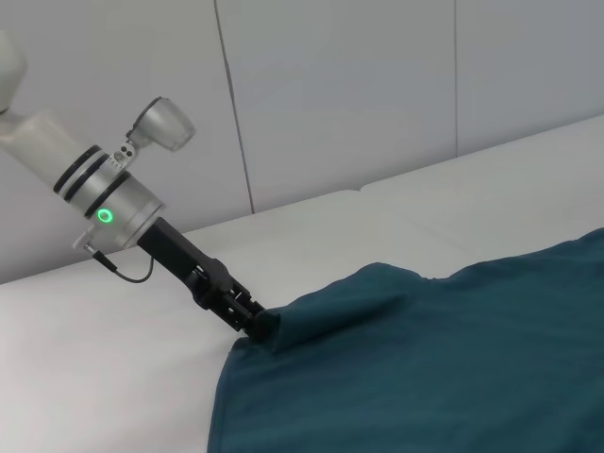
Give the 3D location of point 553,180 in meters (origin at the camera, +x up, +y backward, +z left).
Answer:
(0.072, -0.871, -0.371)

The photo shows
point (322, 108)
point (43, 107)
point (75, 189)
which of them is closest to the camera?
point (75, 189)

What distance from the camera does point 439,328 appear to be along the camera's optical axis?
21.07 inches

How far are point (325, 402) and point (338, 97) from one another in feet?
1.777

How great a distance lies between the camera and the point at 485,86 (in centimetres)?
100.0

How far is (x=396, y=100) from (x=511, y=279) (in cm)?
42.4

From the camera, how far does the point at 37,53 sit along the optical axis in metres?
0.692

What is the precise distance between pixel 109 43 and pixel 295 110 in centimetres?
27.5

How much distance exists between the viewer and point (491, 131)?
41.27 inches

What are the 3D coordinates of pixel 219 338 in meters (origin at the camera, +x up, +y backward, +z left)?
(-0.113, -0.586, 0.090)

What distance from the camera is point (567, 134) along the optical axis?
1.074m

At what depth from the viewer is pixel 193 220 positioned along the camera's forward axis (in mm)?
861

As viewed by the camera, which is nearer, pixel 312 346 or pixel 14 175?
pixel 312 346

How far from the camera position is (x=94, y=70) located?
726 mm

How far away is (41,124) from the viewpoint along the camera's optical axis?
459 mm

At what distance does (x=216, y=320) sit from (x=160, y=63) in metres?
0.357

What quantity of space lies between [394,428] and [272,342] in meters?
0.151

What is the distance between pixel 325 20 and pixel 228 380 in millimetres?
547

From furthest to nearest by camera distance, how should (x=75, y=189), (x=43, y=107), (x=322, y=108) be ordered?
1. (x=322, y=108)
2. (x=43, y=107)
3. (x=75, y=189)

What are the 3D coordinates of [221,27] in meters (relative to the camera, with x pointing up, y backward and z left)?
(0.269, -0.770, 0.116)

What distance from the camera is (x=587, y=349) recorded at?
494 mm

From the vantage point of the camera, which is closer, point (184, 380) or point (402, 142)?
point (184, 380)

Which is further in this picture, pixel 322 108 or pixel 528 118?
pixel 528 118
